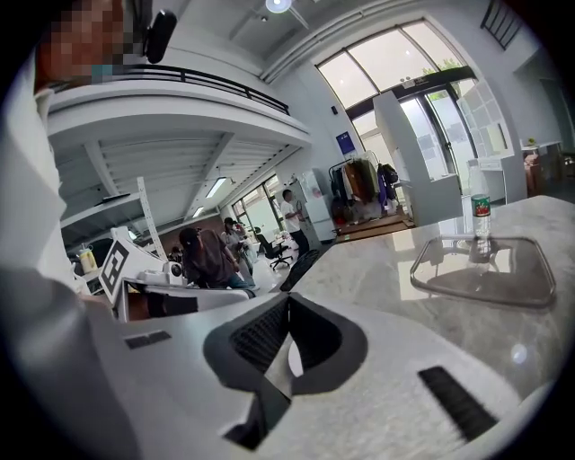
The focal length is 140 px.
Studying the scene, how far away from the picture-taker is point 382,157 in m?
2.55

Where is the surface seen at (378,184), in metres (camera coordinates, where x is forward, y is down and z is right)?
(2.260, -0.777, 1.724)

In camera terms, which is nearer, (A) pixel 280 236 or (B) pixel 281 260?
(B) pixel 281 260

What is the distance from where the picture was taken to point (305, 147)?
3162 millimetres

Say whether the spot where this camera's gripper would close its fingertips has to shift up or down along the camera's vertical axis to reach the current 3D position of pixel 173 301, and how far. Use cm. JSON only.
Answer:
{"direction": "down", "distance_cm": 2.0}

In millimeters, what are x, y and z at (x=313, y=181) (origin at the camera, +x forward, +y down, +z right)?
(2892, -979, 541)

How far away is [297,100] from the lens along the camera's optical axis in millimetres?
2811

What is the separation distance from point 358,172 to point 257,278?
3.30 metres

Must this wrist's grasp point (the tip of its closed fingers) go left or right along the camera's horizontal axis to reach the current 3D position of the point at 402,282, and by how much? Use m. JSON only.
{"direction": "right", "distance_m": 0.296}

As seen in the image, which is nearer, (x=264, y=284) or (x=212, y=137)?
(x=212, y=137)

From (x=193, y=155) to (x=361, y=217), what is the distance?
11.661 ft

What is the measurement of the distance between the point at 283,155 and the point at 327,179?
1409mm

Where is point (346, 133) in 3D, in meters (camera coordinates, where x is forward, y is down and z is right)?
(2.534, -2.036, 1.279)

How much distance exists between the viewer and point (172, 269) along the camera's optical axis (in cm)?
14.2

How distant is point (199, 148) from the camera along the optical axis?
1.98 meters

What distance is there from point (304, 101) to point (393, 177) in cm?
286.3

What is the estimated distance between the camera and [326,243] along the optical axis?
314.6cm

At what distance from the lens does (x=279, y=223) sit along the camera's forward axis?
15.736ft

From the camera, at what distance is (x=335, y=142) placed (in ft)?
8.93

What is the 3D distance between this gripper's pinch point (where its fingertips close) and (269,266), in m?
3.81

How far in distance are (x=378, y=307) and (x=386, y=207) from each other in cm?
273.4

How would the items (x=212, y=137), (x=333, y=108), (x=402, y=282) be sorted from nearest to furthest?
(x=402, y=282)
(x=212, y=137)
(x=333, y=108)

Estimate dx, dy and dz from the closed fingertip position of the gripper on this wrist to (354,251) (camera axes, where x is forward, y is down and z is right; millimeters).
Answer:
(447, 61, 295)

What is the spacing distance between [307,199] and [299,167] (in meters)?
1.00

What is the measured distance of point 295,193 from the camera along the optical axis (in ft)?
10.81

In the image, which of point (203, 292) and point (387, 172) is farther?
point (387, 172)

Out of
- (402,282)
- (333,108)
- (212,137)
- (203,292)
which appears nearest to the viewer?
(203,292)
